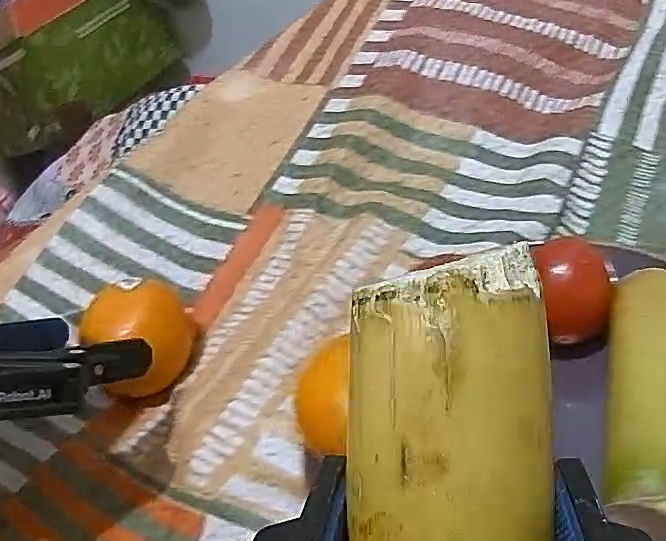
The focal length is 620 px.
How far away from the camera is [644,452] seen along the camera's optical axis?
0.172m

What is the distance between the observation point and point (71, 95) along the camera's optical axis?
4.410ft

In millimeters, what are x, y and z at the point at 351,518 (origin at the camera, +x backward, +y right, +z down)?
(-98, 2, 42)

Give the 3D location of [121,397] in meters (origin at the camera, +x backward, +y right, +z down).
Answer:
(-0.336, -0.124, 0.070)

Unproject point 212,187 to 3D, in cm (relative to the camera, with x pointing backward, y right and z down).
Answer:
(-43.3, -8.7, -6.0)

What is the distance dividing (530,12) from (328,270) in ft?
0.888

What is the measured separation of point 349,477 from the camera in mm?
101

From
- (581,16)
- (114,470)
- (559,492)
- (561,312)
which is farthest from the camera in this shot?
(581,16)

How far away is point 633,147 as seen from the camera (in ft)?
1.135

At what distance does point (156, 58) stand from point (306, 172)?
134.1cm

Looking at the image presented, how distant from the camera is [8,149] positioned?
1522 mm

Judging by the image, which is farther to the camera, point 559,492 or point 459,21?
point 459,21

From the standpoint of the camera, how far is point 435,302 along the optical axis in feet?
0.324

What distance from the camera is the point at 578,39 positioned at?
1.352 ft

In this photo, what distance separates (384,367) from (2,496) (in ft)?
0.921

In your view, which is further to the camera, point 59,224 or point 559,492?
point 59,224

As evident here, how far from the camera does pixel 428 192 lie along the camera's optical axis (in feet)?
1.223

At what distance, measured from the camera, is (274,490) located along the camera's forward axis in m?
0.246

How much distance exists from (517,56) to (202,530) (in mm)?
365

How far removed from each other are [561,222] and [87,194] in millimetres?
320

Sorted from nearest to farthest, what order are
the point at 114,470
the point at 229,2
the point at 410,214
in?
1. the point at 114,470
2. the point at 410,214
3. the point at 229,2

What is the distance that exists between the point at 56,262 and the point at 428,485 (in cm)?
36.6
